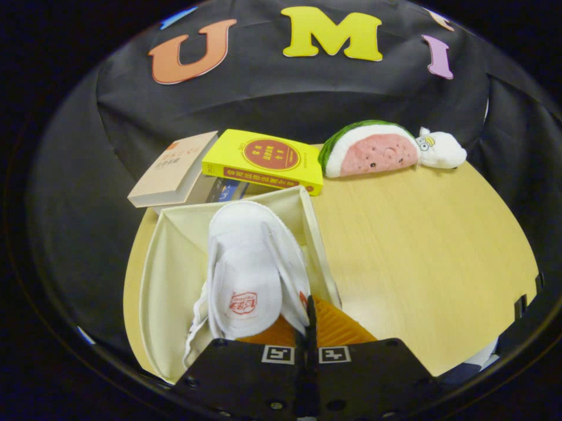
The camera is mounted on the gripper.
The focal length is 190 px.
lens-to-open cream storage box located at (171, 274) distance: 22 centimetres
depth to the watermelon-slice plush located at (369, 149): 38 centimetres
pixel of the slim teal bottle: slim teal bottle not visible
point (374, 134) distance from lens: 37 centimetres
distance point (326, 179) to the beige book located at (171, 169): 38 centimetres
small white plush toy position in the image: (441, 149)
